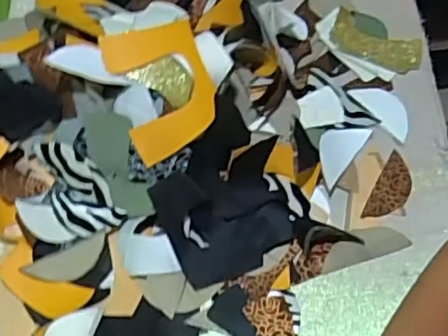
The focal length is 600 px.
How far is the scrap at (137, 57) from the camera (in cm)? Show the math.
Edge pixels: (108, 34), (156, 165)
True span ≈ 16.7 cm
Span in the image = √((156 − 108)² + (165 − 34)²) = 140 px
Depth = focal length × true span ÷ span in the image = 600 × 16.7 ÷ 140 = 71.6 cm
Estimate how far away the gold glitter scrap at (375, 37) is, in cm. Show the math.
Edge pixels: (331, 25), (422, 59)
True span ≈ 13.5 cm
Span in the image = √((422 − 331)² + (59 − 25)²) = 97 px
Depth = focal length × true span ÷ span in the image = 600 × 13.5 ÷ 97 = 83.5 cm
